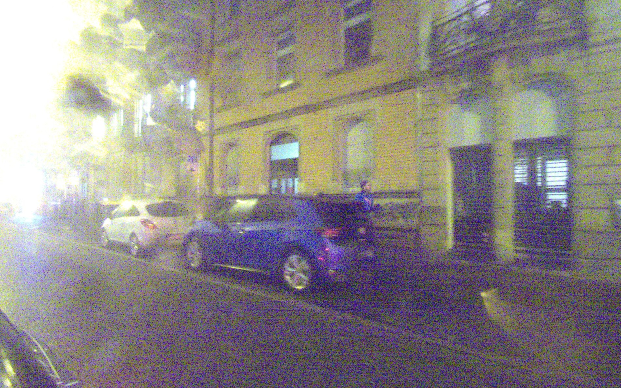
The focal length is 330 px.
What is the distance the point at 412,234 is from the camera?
7.72 metres

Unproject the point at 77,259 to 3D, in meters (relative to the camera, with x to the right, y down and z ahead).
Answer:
(-5.91, 1.62, 8.26)

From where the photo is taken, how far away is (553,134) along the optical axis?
6283 mm

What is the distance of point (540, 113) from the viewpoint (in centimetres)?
643

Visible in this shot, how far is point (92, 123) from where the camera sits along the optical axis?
2378 cm

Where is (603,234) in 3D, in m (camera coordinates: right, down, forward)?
(4.90, 0.65, 5.58)

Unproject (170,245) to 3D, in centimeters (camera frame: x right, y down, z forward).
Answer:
(-361, 129, 843)

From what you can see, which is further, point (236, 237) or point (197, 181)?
point (197, 181)

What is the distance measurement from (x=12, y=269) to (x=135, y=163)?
39.7 feet

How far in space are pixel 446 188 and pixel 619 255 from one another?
2.97 metres

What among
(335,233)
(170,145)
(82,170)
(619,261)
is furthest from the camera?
(82,170)

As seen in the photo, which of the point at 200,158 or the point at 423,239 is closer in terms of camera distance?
the point at 423,239

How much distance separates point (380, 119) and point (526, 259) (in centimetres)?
442

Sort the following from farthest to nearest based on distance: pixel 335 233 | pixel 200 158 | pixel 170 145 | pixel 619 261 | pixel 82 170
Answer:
pixel 82 170
pixel 170 145
pixel 200 158
pixel 619 261
pixel 335 233

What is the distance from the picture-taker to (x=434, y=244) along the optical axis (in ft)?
24.0

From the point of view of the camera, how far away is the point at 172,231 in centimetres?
850

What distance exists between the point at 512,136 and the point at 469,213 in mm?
2693

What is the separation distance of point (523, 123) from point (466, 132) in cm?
105

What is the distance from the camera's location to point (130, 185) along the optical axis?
18.6 m

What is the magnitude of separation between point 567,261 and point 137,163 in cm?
1916

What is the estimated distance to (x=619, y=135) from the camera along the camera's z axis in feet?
18.0

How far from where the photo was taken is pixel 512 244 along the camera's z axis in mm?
6508
